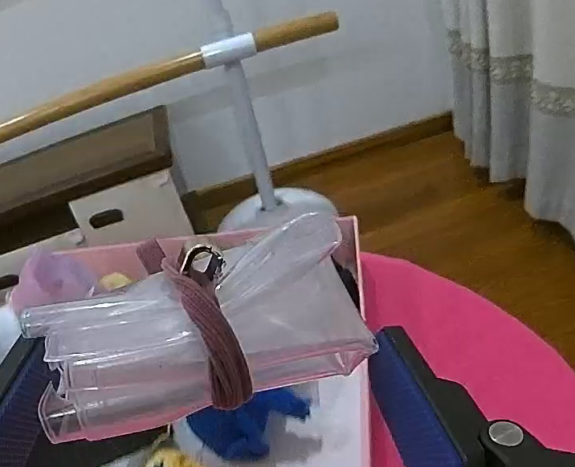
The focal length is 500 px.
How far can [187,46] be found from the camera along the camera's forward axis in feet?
4.76

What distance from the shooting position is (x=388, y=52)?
165.6cm

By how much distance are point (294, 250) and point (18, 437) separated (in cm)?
7.5

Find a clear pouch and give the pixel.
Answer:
(185, 339)

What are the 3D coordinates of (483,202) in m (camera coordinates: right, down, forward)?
(0.652, -0.093, 1.550)

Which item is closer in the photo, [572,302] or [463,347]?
[463,347]

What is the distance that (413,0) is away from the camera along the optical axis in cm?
155.3

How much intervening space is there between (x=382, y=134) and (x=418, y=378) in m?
1.84

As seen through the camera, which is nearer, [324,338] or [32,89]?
[324,338]

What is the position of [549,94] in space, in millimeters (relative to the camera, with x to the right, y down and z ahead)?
(680, -336, 1104)

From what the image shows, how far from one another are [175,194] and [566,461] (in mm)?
1360

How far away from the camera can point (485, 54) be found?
131.7cm

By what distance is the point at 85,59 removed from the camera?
4.537ft

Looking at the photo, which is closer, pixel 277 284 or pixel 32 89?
pixel 277 284

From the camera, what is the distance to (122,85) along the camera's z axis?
1.15 meters

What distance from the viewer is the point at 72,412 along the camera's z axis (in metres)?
0.10

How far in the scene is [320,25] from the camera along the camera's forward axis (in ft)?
3.89

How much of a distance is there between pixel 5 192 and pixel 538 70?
5.042ft
